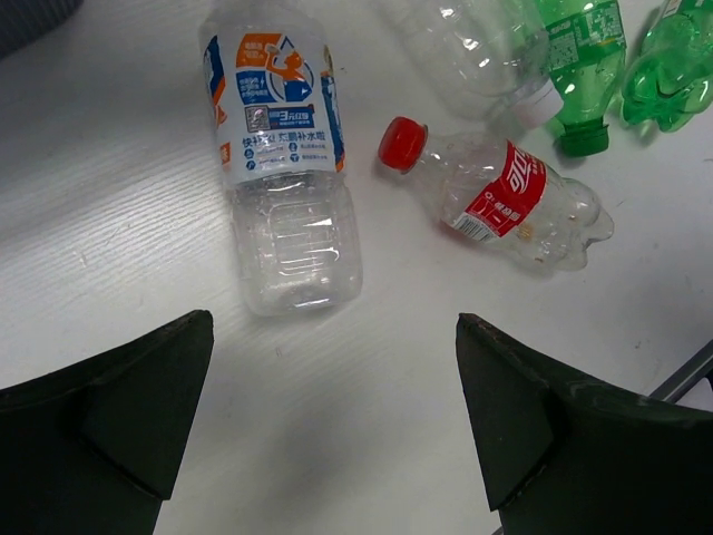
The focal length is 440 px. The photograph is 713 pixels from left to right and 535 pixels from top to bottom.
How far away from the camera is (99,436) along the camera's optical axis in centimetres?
8.4

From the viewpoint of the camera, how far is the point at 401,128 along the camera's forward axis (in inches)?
9.96

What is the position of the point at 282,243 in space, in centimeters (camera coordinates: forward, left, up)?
(21.9, 3.3, 1.4)

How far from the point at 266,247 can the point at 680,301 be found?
37.0cm

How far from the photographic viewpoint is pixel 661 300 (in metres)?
0.371

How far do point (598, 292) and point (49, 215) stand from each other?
38.5cm

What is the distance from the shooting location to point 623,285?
0.359 meters

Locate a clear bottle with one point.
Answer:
[469,50]

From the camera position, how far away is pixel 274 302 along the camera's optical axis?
0.741 feet

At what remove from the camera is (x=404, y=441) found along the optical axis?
29.8 centimetres

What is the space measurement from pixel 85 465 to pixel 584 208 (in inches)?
11.35

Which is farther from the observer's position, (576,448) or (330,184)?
(330,184)

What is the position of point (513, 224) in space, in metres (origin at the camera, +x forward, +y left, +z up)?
(0.270, -0.102, 0.029)

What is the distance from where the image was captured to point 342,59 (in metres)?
0.286

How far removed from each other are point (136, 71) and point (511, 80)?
0.258m

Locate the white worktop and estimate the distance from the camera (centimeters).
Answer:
[100,222], 24.3 centimeters

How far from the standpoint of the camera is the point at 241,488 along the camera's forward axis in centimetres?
26.5

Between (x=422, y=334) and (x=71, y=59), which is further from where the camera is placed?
(x=422, y=334)
